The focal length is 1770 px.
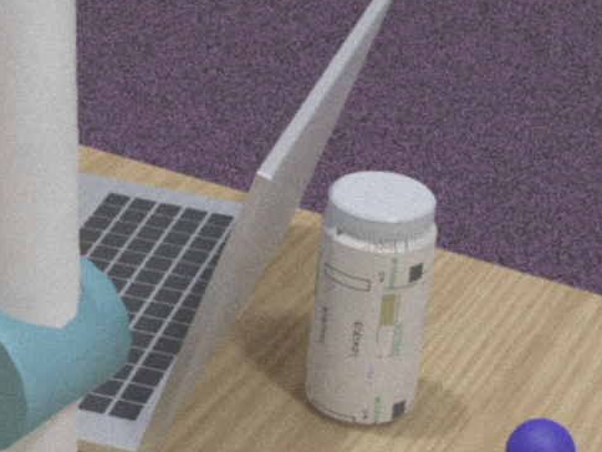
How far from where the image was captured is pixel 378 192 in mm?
1004

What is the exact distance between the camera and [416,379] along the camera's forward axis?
1.047m

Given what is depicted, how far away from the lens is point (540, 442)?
979 millimetres

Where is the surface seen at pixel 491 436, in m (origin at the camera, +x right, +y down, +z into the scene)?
(0.112, 0.124, 1.044)

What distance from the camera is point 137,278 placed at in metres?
1.150

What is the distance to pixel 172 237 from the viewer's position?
120.3 cm

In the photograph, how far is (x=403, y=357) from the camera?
1023 millimetres

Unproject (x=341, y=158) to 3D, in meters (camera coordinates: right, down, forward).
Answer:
(0.067, -0.111, 2.936)

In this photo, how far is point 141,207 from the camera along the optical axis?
4.064ft

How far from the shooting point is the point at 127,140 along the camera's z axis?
2.933 meters

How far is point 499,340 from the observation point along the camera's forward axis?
114.3 cm

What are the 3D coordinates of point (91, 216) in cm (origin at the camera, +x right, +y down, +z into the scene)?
(-14.5, -0.7, 122.1)
